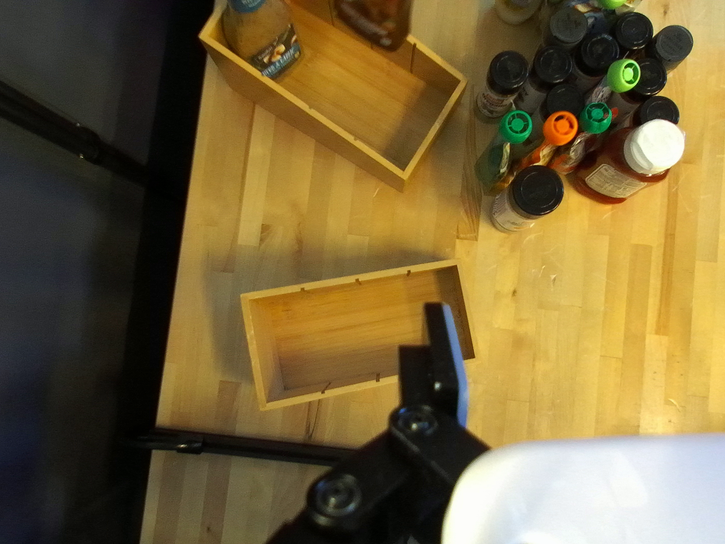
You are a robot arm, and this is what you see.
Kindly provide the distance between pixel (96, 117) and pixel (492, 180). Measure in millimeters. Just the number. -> 561
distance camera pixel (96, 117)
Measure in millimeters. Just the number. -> 771
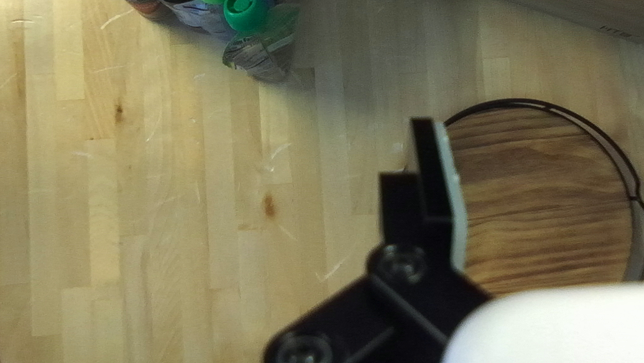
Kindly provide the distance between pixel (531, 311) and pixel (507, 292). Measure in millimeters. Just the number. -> 561
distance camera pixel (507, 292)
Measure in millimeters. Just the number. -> 611
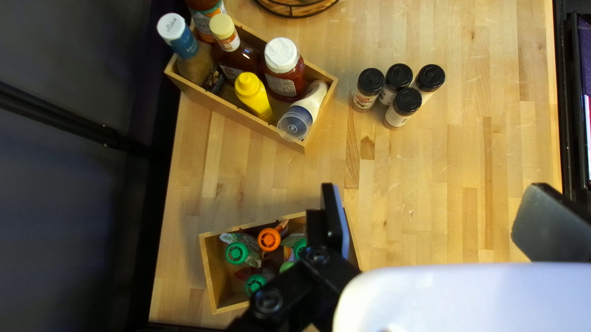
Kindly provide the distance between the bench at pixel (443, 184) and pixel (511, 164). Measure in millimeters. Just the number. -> 136
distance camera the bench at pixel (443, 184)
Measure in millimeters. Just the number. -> 625
